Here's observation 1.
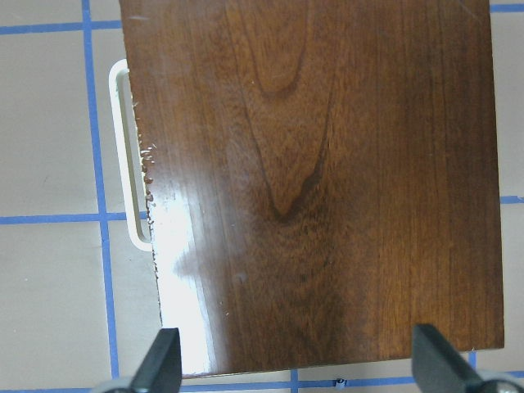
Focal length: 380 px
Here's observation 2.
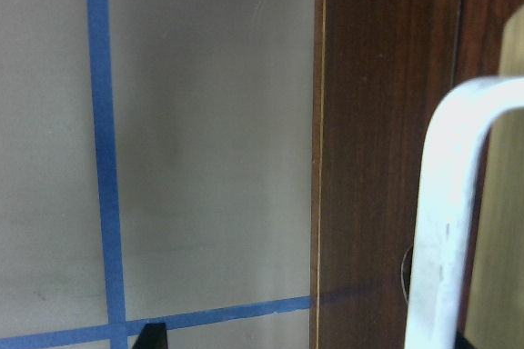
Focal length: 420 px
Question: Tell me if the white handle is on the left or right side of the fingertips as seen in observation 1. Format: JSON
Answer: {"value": "left"}

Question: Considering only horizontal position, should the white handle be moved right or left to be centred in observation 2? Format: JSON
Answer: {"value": "left"}

